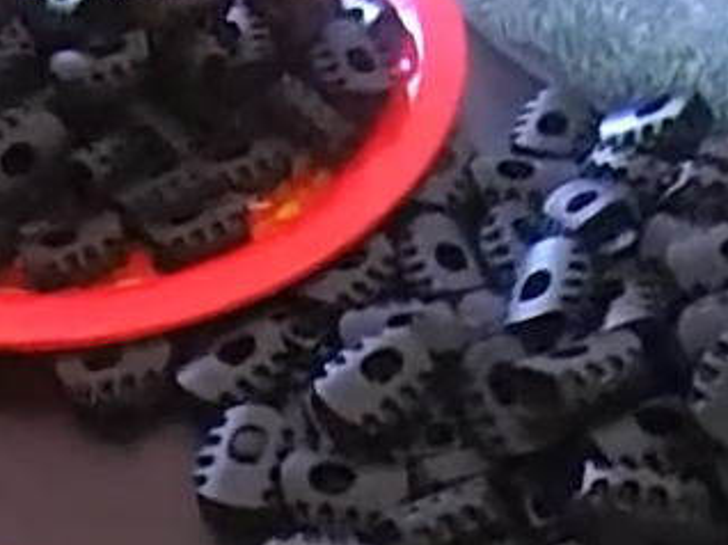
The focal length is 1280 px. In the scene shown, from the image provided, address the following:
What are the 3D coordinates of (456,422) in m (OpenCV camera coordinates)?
(0.016, 0.026, 0.220)

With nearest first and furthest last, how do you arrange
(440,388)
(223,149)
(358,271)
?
(440,388) → (358,271) → (223,149)

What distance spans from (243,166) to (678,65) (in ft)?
0.304

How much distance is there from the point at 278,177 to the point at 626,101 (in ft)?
0.244

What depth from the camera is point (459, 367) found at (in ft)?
0.735

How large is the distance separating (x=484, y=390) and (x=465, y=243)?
4.1 cm

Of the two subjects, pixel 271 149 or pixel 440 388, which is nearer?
pixel 440 388

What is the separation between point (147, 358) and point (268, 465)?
33mm

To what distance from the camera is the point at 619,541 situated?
0.198m

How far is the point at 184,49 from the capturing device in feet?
0.905

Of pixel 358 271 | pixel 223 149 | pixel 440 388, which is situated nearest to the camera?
pixel 440 388

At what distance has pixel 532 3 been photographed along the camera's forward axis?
0.955 ft

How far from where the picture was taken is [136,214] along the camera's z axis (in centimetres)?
26.6

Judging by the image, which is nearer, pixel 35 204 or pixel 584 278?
pixel 584 278

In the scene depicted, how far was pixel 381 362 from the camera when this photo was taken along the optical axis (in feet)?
0.737

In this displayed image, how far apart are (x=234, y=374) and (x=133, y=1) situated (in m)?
0.091

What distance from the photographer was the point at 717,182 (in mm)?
242

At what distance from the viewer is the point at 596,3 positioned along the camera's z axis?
0.921 ft

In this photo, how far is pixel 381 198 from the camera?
26.1 centimetres

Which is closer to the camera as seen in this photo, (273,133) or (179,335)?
(179,335)

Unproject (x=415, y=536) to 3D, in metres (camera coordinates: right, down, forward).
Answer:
(0.008, 0.042, 0.205)

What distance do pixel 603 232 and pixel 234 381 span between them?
73 mm

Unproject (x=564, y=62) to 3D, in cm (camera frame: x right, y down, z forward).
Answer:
(4.4, -4.6, 28.7)
